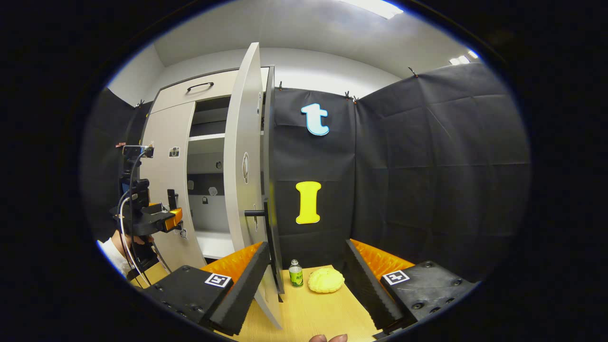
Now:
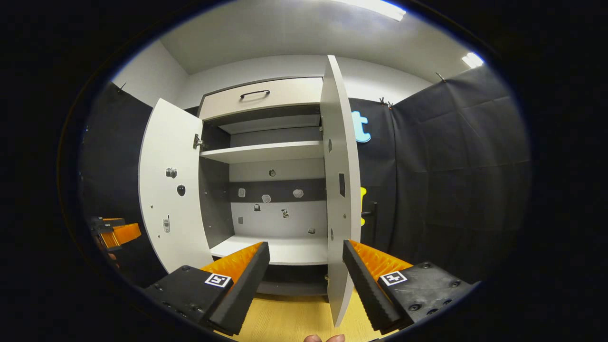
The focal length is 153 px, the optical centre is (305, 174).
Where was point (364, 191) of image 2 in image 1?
[318, 185]
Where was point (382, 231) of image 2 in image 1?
[340, 228]
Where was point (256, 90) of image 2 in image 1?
[202, 82]
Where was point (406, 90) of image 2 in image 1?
[375, 85]
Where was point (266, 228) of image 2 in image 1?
[213, 222]
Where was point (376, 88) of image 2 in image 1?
[345, 82]
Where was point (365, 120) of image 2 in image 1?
[324, 113]
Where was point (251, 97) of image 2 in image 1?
[196, 90]
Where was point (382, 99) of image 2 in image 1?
[347, 93]
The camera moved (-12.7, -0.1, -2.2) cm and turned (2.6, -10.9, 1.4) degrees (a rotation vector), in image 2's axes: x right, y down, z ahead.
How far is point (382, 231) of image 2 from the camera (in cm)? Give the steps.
Same point in image 1: (340, 228)
Lens distortion: too large to triangulate
Depth by eye ≈ 96.5 cm
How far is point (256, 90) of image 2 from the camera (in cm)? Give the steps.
Same point in image 1: (202, 82)
Lens distortion: too large to triangulate
Depth by eye ≈ 47.9 cm
